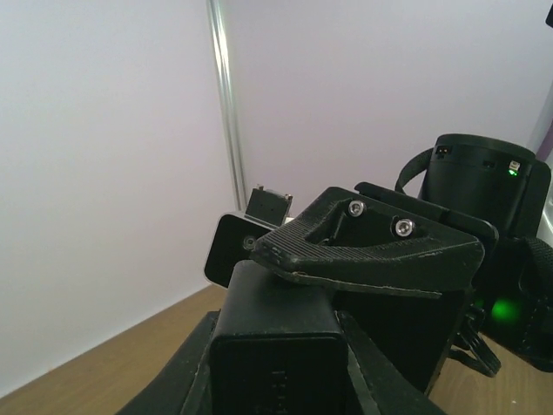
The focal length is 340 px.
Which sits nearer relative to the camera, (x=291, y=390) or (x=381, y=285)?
(x=291, y=390)

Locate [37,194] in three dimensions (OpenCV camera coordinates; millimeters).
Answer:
(-397, -21, 562)

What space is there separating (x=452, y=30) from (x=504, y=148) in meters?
0.490

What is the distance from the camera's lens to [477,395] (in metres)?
0.404

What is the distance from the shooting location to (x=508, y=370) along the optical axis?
1.436ft

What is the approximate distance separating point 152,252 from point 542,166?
710 millimetres

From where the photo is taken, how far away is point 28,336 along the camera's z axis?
1.825ft

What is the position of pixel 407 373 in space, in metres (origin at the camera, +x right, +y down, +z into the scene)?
(0.050, 0.063, 0.129)

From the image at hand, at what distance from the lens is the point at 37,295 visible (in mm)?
565

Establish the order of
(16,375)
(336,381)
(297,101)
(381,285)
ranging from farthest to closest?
(297,101)
(16,375)
(381,285)
(336,381)

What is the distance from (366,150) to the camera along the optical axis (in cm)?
72.3

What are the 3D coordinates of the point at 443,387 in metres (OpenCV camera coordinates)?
(0.210, 0.226, 0.423)

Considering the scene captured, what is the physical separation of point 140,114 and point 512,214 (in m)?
0.696

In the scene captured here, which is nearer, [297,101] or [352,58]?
[352,58]

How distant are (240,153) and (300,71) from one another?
273 millimetres

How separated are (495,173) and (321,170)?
2.027 feet

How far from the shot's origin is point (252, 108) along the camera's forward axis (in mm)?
876

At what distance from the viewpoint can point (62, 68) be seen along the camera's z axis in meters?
0.583

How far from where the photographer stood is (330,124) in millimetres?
757

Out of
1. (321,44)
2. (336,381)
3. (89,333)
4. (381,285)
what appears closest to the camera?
(336,381)

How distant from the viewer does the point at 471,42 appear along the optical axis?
0.552m

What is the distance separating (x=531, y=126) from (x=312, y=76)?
0.421 m

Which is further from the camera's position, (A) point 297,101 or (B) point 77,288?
(A) point 297,101
